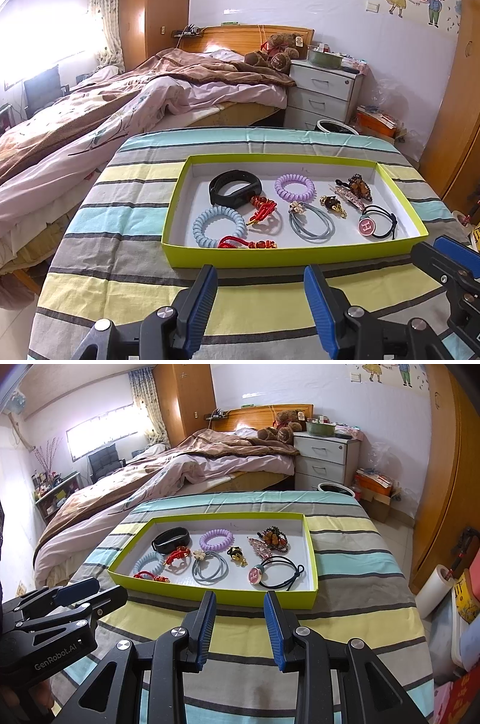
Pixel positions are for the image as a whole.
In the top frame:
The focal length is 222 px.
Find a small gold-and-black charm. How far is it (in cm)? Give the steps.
Position in the image: (333, 206)
Edges: (322, 196), (346, 215)
Size in the image = sqrt((346 - 322)^2 + (215 - 196)^2) = 31 px
Actual size: about 3.8 cm
Distance from the camera = focal length * actual size / size in the image = 222 * 3.8 / 31 = 27.2 cm
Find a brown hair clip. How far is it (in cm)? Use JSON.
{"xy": [358, 187], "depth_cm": 27.7}
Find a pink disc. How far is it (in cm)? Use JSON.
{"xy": [365, 227], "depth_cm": 23.4}
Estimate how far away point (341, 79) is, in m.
1.008
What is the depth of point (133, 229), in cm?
21.7
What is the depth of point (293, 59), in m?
1.128
